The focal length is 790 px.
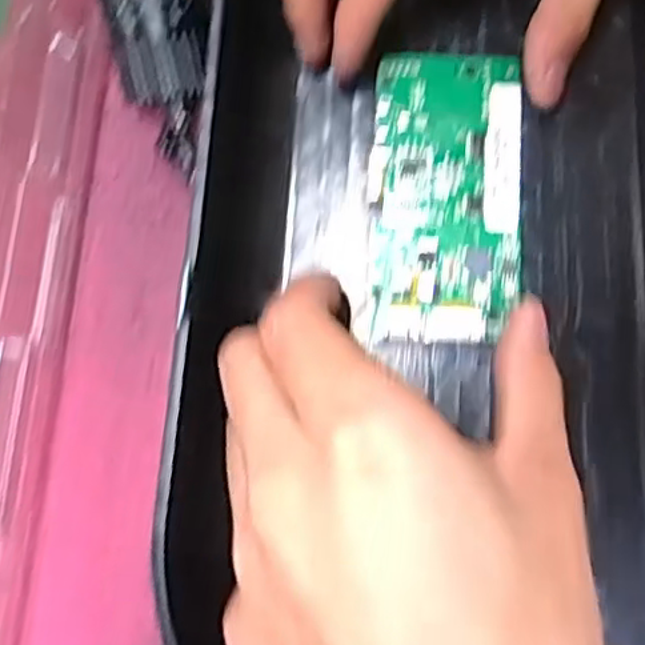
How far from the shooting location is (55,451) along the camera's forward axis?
264mm

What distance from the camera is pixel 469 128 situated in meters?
0.250

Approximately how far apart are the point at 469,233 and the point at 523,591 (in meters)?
0.113

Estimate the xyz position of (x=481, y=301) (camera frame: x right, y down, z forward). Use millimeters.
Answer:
(51, -7, 241)

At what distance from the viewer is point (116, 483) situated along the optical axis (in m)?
0.262

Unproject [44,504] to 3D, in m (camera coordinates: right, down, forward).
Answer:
(-0.079, 0.051, 0.262)

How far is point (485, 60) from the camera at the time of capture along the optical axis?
250mm

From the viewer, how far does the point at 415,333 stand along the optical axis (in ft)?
0.782

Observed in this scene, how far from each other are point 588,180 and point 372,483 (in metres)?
0.139

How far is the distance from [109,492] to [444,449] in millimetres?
127

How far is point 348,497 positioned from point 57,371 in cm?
13.4

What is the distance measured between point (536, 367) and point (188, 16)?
15.4cm

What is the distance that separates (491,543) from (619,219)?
12.9 cm

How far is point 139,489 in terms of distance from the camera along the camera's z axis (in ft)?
0.857

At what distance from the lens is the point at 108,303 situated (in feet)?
0.882

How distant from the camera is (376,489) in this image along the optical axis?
0.543 ft

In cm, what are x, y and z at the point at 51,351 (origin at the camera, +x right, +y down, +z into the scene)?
(-8.2, 0.6, 26.7)

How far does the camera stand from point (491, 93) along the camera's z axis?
0.819 feet
